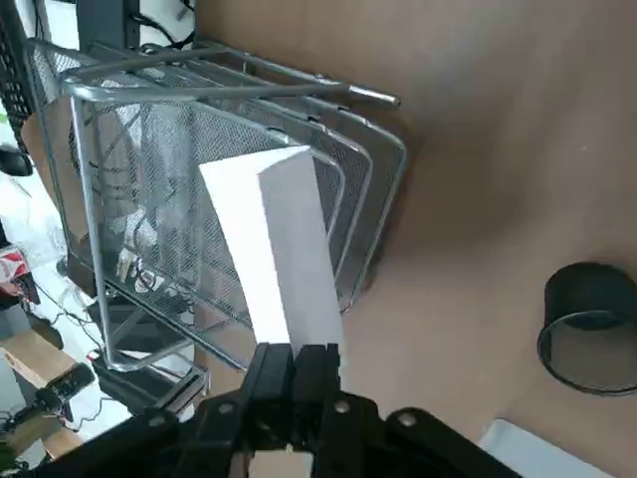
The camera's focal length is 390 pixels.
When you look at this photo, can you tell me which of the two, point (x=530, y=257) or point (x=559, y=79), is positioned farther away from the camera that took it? point (x=530, y=257)
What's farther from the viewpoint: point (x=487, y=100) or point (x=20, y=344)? point (x=20, y=344)
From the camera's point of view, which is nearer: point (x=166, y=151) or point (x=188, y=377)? point (x=166, y=151)
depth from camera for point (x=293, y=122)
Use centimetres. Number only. 32.0
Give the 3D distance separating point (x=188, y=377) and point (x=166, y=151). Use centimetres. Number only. 61.3
